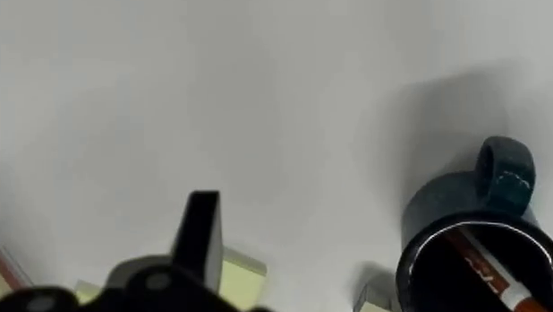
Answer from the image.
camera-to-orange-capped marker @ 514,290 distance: 40.6 centimetres.
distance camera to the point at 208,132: 50.8 centimetres.
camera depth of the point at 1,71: 52.5 centimetres.
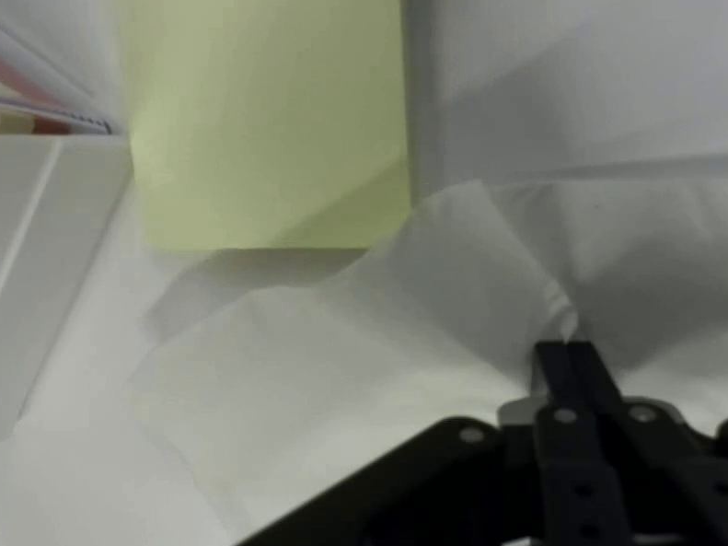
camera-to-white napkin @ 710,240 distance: 14.7 centimetres.
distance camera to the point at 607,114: 15.0 centimetres.
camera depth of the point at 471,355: 16.3 centimetres.
